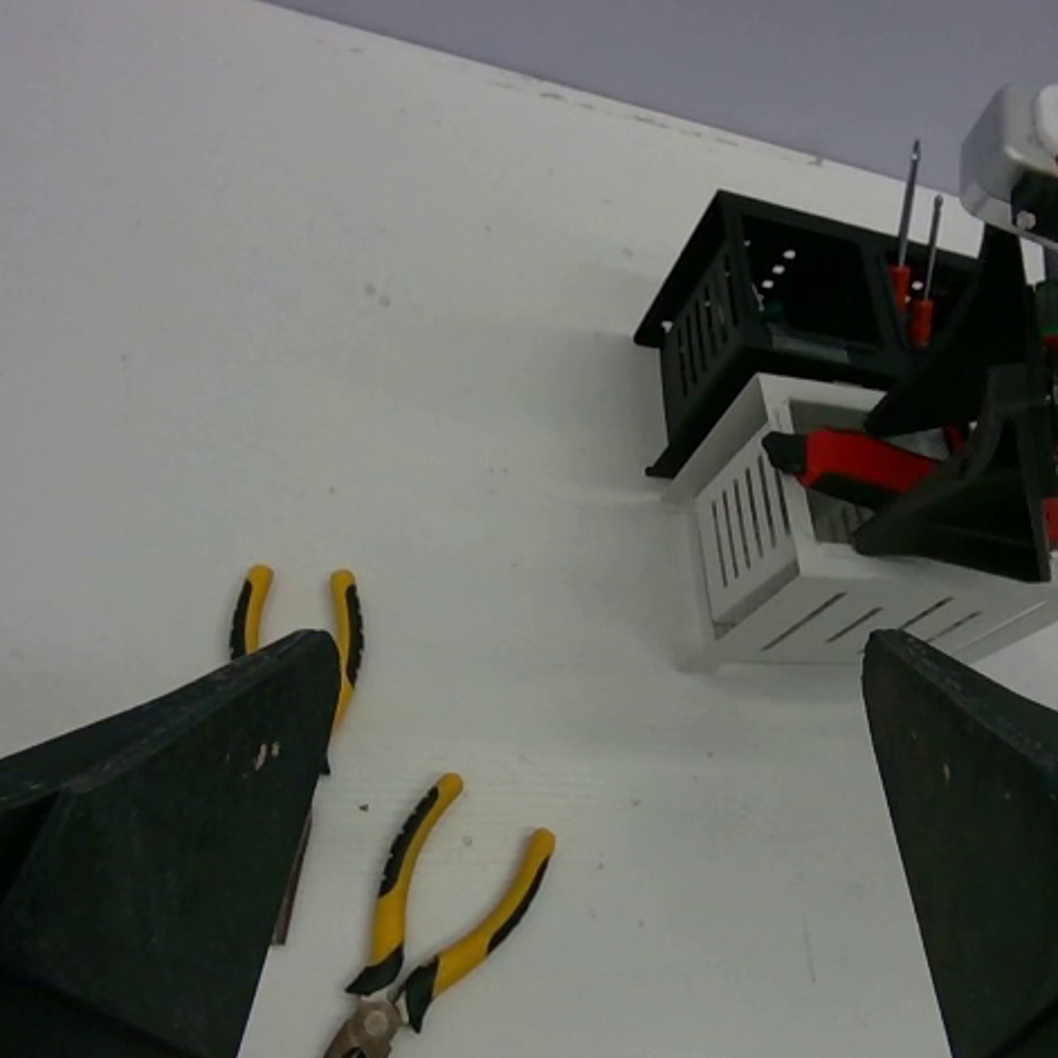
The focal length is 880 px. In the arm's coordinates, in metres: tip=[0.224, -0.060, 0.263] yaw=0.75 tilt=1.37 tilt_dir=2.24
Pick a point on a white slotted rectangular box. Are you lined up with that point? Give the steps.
White slotted rectangular box: pixel (807, 589)
Going straight down, the gripper lands at: (404, 859)
Offset right in the image ≈ 0.149 m
Offset up in the image ≈ 0.107 m
Image right, in the arm's axes = (cos(yaw), sin(yaw)) = (cos(0.75), sin(0.75)) = (0.732, 0.682)
Image up, in the arm's axes = (-sin(yaw), cos(yaw)) = (-0.682, 0.732)
Move = offset right × image right + offset up × image up = 0.149 × (0.732, 0.682) + 0.107 × (-0.682, 0.732) = (0.036, 0.180) m
Target = tip + move = (0.224, -0.060) + (0.036, 0.180) = (0.260, 0.120) m
Length of the move = √(0.036² + 0.180²) = 0.184 m
Lined up (within 0.02 m)? 0.184 ≥ 0.02, so no
